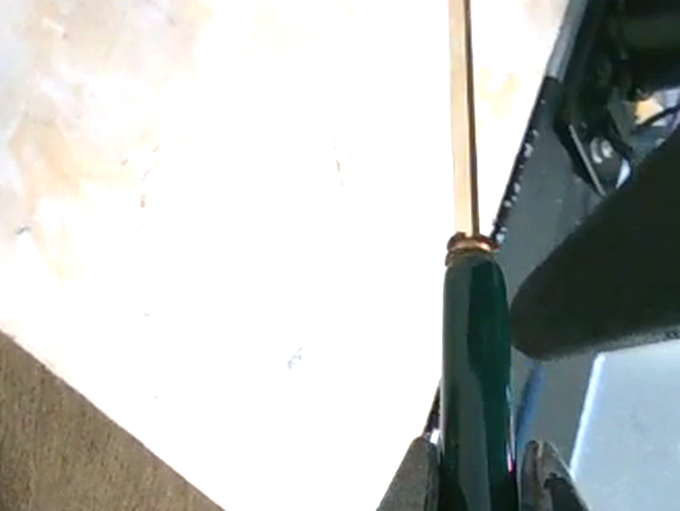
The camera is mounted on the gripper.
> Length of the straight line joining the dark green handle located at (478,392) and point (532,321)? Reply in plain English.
I get 3.7 centimetres.
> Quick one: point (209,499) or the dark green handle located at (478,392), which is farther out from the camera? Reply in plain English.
Point (209,499), I'd say.
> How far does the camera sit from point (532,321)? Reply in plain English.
Close to 16.1 centimetres.
